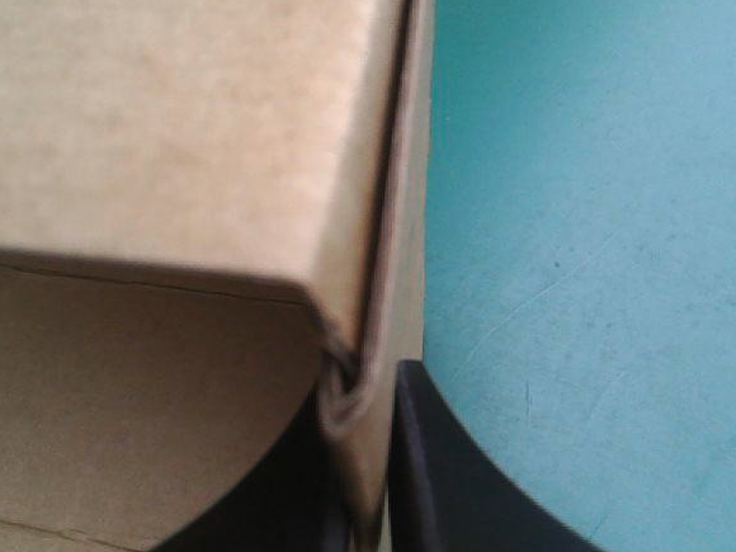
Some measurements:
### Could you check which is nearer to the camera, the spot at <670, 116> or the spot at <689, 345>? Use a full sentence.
Between the spot at <670, 116> and the spot at <689, 345>, the one that comes first in depth is the spot at <689, 345>.

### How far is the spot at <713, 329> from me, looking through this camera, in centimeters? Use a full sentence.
Judging by eye, the spot at <713, 329> is 24.4 centimetres from the camera.

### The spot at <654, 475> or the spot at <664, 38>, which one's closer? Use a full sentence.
Of the spot at <664, 38> and the spot at <654, 475>, the lower depth value goes to the spot at <654, 475>.

